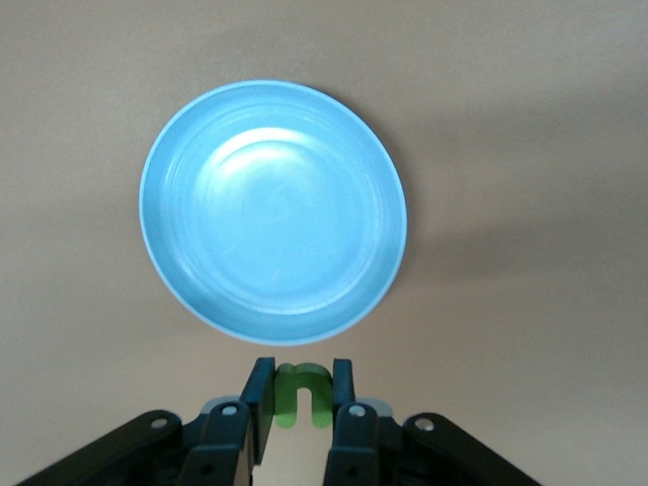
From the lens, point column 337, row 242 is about 30.7 centimeters away.
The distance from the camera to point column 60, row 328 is 37.0 centimeters.
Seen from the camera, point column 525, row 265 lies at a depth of 30.7 centimeters.
